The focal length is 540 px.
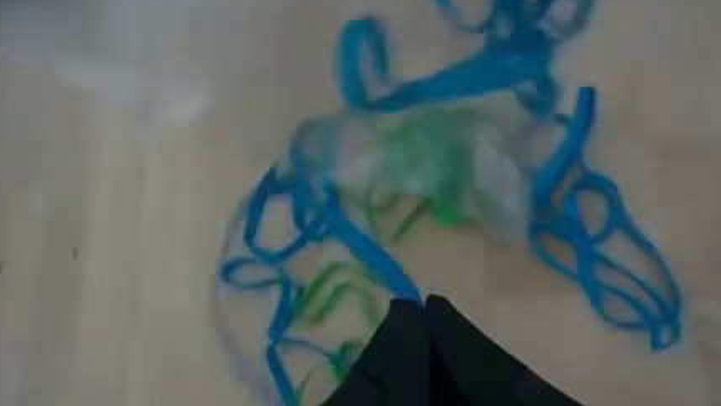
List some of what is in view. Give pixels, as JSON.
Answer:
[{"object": "clear bag", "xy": [417, 169]}]

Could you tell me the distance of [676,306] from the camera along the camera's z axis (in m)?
0.226

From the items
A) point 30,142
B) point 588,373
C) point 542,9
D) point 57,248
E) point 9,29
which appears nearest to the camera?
point 588,373

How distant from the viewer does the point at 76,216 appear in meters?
0.377

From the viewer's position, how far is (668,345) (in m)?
0.222

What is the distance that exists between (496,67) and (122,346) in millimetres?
272

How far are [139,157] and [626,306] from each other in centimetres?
31.0

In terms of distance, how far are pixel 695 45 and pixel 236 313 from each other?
10.78 inches

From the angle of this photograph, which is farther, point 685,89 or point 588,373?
point 685,89

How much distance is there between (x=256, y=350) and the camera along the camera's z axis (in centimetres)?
29.3

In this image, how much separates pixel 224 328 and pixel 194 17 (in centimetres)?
22.5

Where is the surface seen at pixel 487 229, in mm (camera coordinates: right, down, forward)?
(64, 13, 267)

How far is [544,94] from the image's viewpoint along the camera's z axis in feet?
0.916

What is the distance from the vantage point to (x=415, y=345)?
82 millimetres

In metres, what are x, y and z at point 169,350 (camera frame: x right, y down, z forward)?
(-0.111, 0.086, 0.314)

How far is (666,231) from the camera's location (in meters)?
0.237

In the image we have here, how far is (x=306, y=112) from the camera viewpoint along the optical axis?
0.331 m

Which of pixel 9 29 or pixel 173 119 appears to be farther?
pixel 9 29
